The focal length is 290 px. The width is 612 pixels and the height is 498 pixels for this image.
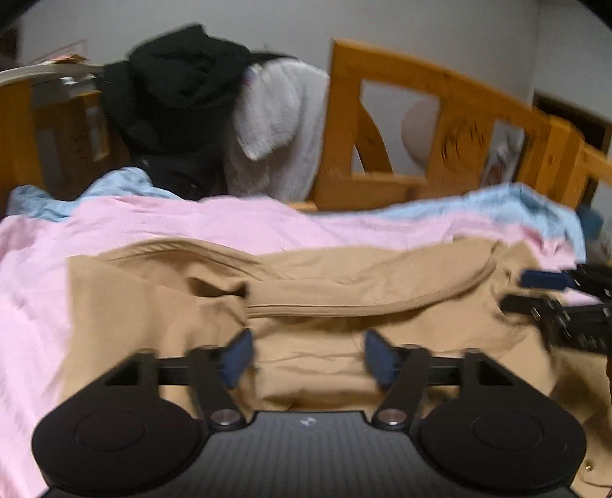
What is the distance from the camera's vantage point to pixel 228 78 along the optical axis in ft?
1.712

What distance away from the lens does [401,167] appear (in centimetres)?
213.3

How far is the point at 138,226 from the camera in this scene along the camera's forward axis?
255mm

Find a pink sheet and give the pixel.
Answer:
[34, 307]

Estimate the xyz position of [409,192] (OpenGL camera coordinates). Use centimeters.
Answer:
(17.1, 11.8, -45.0)

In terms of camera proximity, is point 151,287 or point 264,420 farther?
point 151,287

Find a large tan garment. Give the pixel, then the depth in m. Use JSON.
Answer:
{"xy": [161, 314], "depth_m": 0.186}

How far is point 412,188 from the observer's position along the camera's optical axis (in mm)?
448

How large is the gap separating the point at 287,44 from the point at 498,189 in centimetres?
167.1

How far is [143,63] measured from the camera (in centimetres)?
43.8

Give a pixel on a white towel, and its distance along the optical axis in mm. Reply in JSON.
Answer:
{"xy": [279, 126], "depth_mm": 697}

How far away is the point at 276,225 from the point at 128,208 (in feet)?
0.560

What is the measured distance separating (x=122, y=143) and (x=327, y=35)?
61.59 inches

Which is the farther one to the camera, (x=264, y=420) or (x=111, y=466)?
(x=264, y=420)

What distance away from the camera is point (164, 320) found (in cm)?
18.4

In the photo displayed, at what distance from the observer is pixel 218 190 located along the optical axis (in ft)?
2.295

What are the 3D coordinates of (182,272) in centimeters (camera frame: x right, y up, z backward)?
(-10.1, -0.8, -21.4)

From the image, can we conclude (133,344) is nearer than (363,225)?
Yes

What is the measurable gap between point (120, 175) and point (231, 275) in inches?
9.48

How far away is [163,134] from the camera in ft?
1.754
